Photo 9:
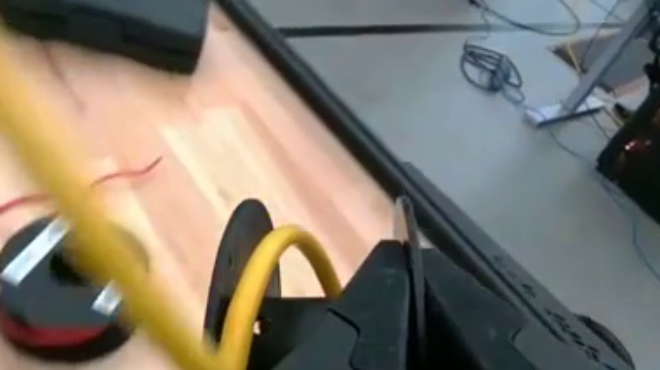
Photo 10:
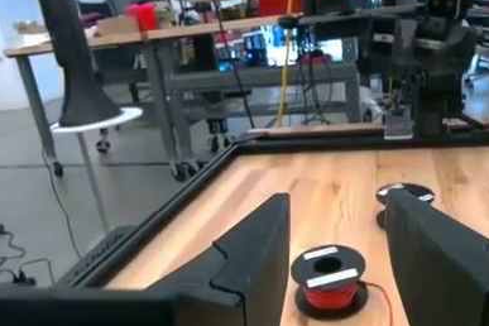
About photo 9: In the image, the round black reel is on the left.
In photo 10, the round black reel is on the right.
